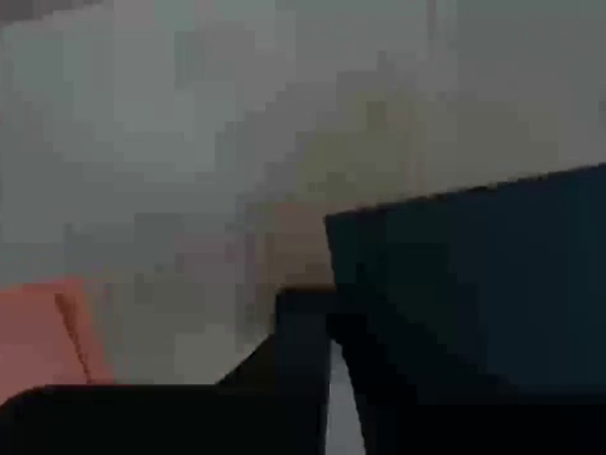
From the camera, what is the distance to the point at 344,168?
0.298ft

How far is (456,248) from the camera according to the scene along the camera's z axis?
0.10 meters

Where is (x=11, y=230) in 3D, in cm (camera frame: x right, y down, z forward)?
(-7.0, 0.1, 9.6)

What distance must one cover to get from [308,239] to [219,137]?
31 millimetres

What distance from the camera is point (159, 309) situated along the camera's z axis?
0.10 metres

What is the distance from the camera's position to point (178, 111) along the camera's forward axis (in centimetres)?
8.9

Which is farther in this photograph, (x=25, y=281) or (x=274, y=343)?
(x=25, y=281)

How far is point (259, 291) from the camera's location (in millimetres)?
98

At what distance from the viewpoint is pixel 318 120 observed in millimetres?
89

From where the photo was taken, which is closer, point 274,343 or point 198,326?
point 274,343

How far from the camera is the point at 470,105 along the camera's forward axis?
0.09m

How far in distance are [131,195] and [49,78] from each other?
0.099 feet

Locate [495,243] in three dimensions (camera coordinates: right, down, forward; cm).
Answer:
(4.6, 0.4, 9.7)

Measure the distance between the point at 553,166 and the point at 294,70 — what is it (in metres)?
0.06

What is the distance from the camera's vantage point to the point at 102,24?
8.6 centimetres

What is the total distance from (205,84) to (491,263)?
0.255 ft

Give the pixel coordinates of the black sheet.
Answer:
[548,273]
